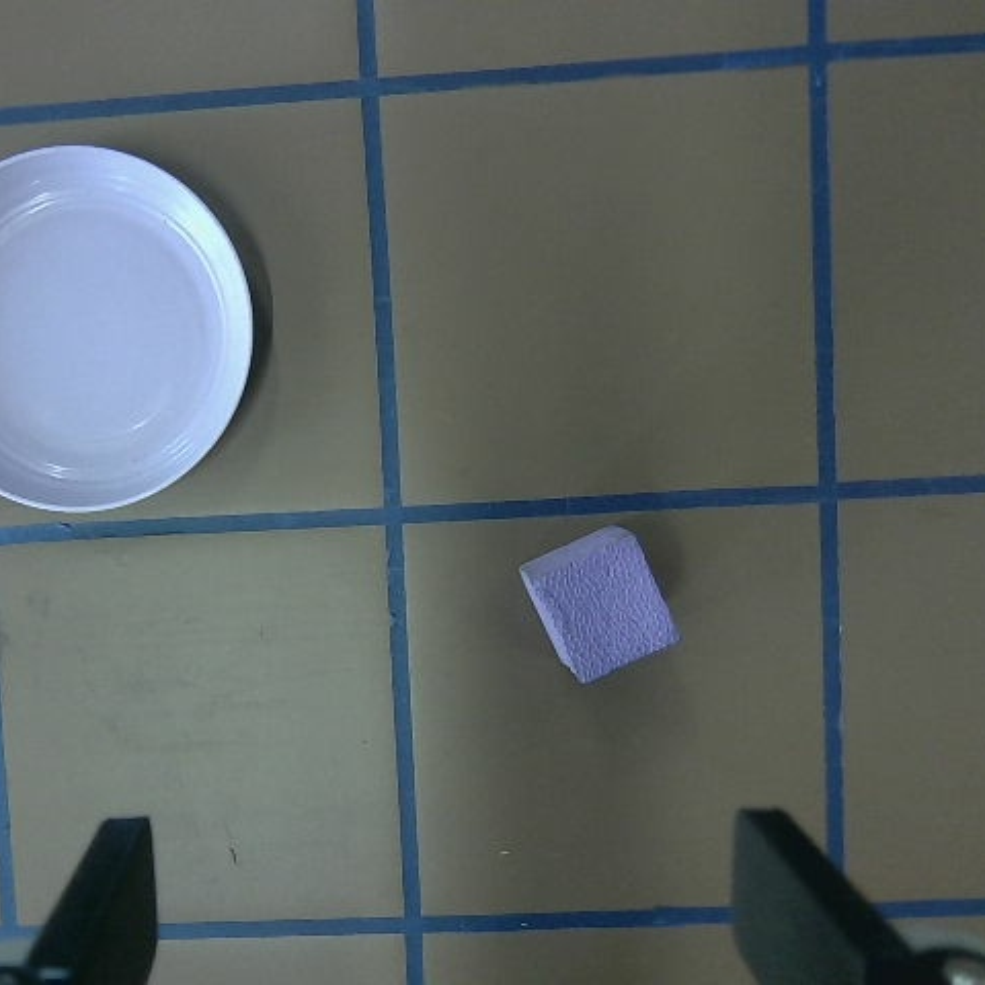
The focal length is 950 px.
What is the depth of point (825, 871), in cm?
12.4
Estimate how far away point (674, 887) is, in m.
0.540
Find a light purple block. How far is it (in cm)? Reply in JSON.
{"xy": [596, 596], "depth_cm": 47.4}
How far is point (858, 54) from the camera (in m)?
0.512
